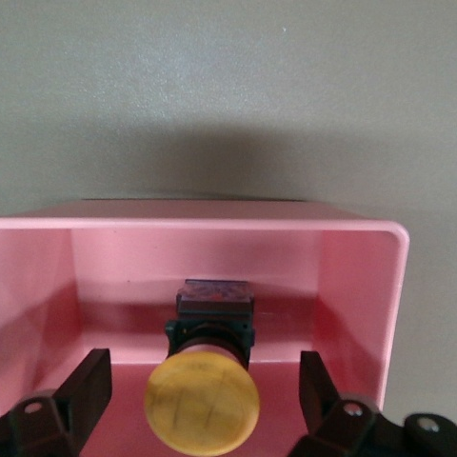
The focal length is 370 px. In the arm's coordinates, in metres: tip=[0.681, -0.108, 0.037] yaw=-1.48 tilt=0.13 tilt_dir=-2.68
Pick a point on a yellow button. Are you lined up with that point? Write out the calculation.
Yellow button: pixel (202, 405)
Spot straight below the gripper: (208, 364)
Error right in the picture ≈ -0.002 m
Error up in the picture ≈ 0.013 m, after correcting for the viewing angle (in raw pixels, the point is below the landing spot)
Picture right, in the arm's axes = (cos(yaw), sin(yaw)) = (cos(-1.48), sin(-1.48)) = (0.091, -0.996)
Picture up, in the arm's axes = (-sin(yaw), cos(yaw)) = (0.996, 0.091)
Move = error right × picture right + error up × picture up = -0.002 × (0.091, -0.996) + 0.013 × (0.996, 0.091) = (0.013, 0.003) m
Target = tip + move = (0.681, -0.108) + (0.013, 0.003) = (0.694, -0.105) m
Length of the move = √(0.013² + 0.003²) = 0.013 m
Lined up (within 0.02 m)? 0.013 < 0.02, so yes
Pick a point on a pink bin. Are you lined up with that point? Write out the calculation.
Pink bin: pixel (11, 285)
Spot straight below the gripper: (208, 364)
Error right in the picture ≈ -0.070 m
Error up in the picture ≈ 0.047 m
Picture right, in the arm's axes = (cos(yaw), sin(yaw)) = (cos(-1.48), sin(-1.48)) = (0.091, -0.996)
Picture up, in the arm's axes = (-sin(yaw), cos(yaw)) = (0.996, 0.091)
Move = error right × picture right + error up × picture up = -0.070 × (0.091, -0.996) + 0.047 × (0.996, 0.091) = (0.040, 0.074) m
Target = tip + move = (0.681, -0.108) + (0.040, 0.074) = (0.721, -0.034) m
Length of the move = √(0.040² + 0.074²) = 0.084 m
Lined up (within 0.02 m)? 0.084 ≥ 0.02, so no
